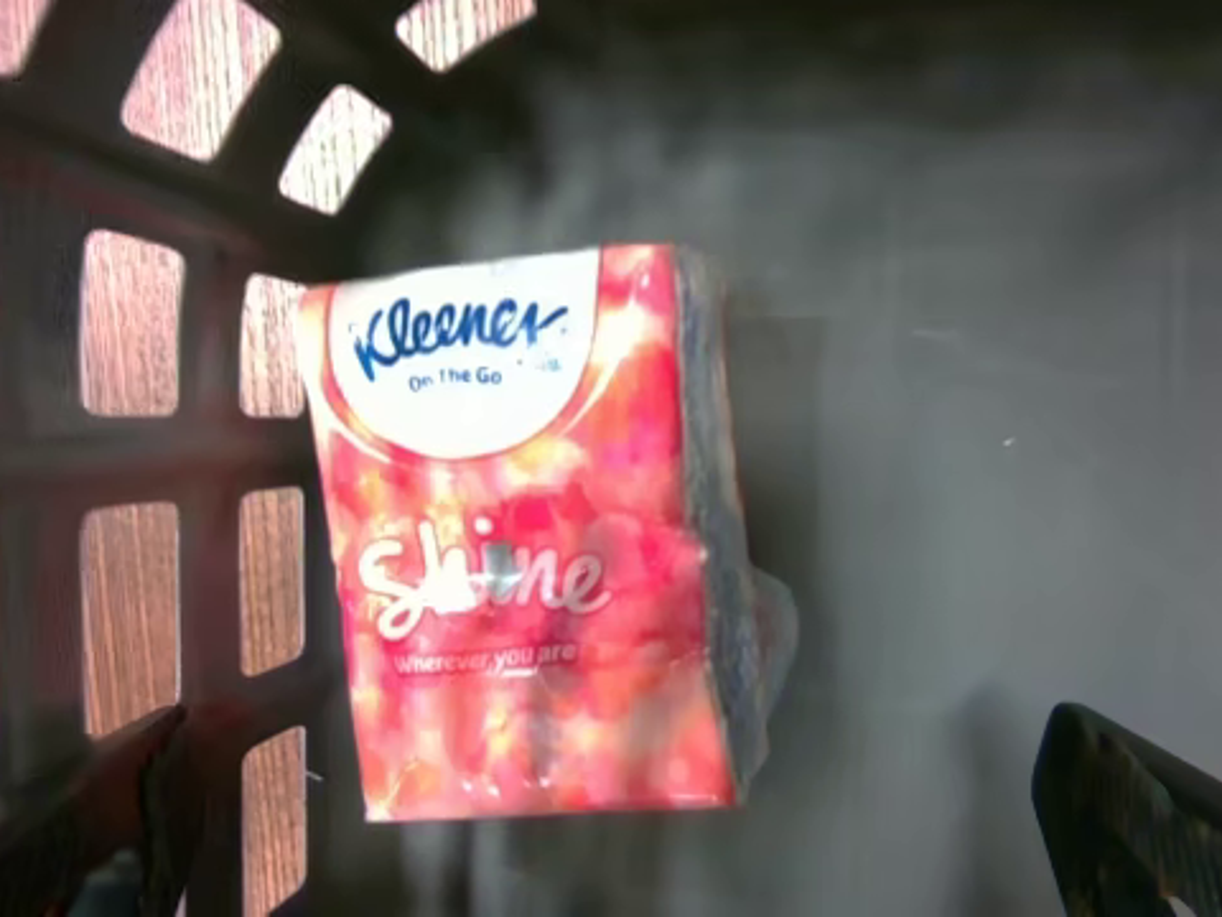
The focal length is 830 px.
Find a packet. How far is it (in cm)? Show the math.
Location: (568, 645)
Opposite edges: (515, 259), (595, 809)
Apparent span = sqrt((595 - 515)^2 + (809 - 259)^2) = 556 px
Actual span ≈ 6.6 cm
Depth = focal length * actual span / apparent span = 830 * 6.6 / 556 = 9.9 cm
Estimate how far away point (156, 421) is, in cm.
9.5
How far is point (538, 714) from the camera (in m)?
0.098
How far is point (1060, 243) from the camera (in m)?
0.114
